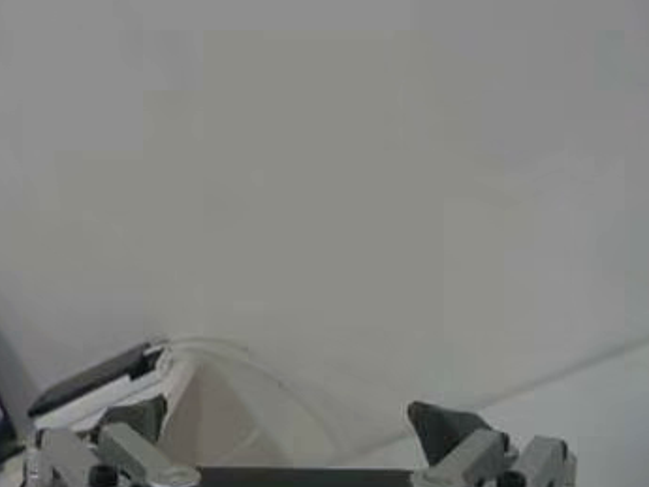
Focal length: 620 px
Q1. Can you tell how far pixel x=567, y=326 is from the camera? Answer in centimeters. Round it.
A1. approximately 70 cm

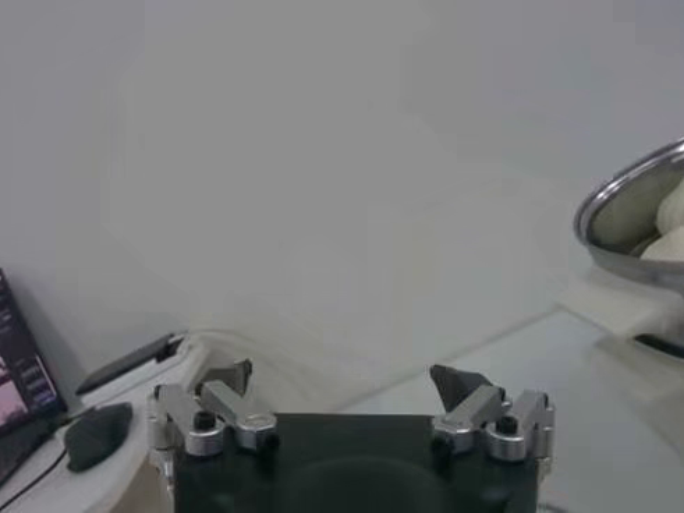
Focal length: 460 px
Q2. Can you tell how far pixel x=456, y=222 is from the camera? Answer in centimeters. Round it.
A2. approximately 67 cm

